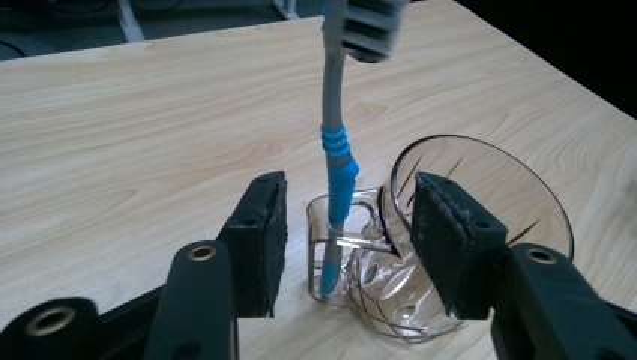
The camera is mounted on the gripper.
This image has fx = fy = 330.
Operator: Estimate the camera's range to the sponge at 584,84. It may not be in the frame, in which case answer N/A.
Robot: N/A
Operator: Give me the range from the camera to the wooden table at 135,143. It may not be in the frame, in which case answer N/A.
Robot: 244 mm
